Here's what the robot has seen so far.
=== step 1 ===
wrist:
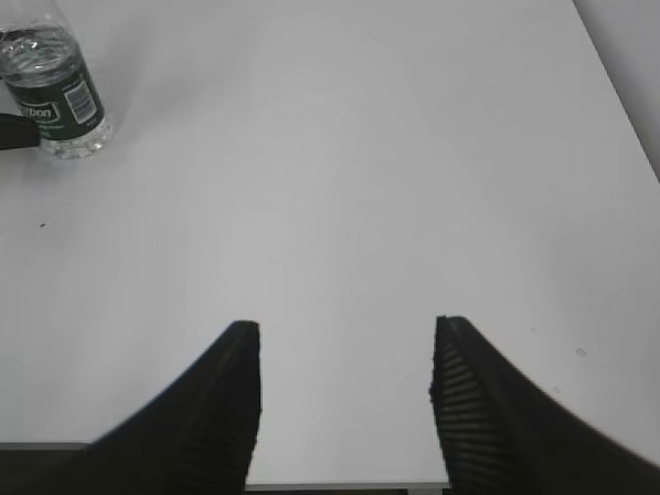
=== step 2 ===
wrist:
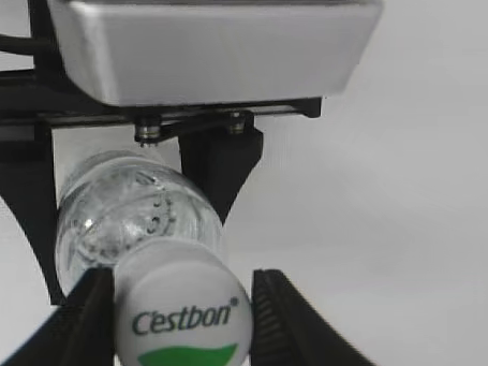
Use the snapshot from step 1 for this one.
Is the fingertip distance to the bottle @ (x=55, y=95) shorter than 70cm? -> yes
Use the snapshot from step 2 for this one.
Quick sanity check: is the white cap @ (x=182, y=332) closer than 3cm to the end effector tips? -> yes
